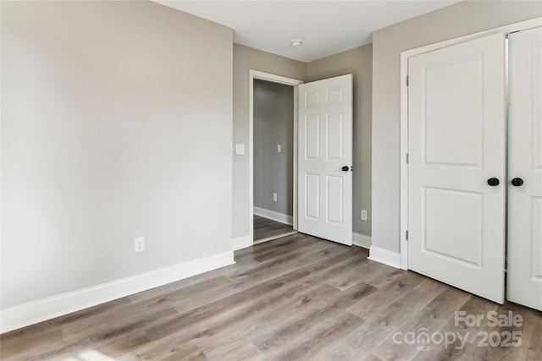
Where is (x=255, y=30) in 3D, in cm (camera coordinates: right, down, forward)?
(-16, -151, 292)

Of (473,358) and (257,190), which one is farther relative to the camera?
(257,190)

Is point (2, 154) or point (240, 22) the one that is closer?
point (2, 154)

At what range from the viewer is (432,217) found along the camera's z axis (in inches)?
101

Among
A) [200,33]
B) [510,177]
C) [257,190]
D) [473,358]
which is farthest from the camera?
[257,190]

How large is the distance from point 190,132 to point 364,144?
2.00 metres

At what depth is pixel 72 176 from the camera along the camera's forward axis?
2.03m

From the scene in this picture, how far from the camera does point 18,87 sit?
1815 mm

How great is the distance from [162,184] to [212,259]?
2.95 ft

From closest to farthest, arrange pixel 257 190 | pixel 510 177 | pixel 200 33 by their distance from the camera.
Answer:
pixel 510 177
pixel 200 33
pixel 257 190

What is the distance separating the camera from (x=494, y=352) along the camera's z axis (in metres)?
1.64

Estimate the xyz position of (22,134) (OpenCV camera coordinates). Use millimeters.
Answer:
(-1585, -292, 1843)

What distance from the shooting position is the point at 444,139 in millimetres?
2430

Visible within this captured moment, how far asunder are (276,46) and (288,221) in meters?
2.50

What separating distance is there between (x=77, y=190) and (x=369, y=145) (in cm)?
289

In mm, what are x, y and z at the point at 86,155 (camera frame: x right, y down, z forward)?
(-1328, -177, 2084)

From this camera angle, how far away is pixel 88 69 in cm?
207

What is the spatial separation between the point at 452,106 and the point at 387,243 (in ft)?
4.60

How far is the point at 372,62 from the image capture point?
3193 millimetres

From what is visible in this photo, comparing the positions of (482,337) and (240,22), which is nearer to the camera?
(482,337)

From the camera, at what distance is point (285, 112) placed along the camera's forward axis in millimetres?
4449

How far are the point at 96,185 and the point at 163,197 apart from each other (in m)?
0.52

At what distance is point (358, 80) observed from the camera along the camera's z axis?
3.41 metres
